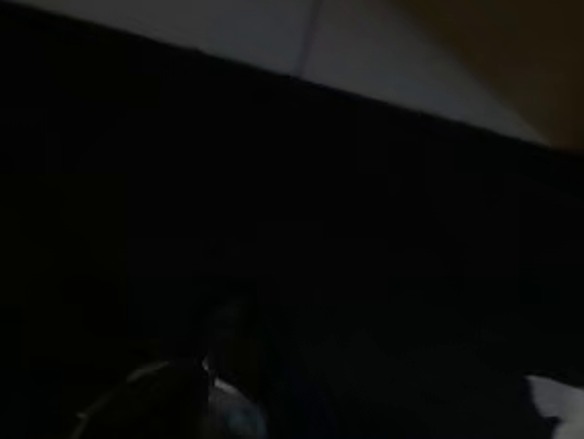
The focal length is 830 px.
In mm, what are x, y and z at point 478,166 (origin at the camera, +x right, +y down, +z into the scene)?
(150, -43, 646)

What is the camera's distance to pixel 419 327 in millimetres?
648

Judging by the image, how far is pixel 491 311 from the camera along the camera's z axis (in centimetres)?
64.6

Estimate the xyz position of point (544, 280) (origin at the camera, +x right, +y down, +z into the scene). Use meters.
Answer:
(0.204, 0.048, 0.644)

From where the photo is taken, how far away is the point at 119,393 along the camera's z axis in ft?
0.335

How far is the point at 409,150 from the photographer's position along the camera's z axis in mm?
649

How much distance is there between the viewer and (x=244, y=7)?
652 millimetres

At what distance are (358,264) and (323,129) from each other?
109mm

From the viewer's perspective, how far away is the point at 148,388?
101 mm

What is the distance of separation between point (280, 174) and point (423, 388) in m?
0.205

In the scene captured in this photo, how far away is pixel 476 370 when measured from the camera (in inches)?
25.48

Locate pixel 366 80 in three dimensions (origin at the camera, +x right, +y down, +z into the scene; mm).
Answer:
(60, -109, 647)

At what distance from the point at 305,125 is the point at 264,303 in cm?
14.3

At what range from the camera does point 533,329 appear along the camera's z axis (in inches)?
25.38

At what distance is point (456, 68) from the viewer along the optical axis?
2.111ft

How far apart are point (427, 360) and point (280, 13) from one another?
296mm

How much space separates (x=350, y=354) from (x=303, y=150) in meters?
0.165

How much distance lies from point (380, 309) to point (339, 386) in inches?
2.76
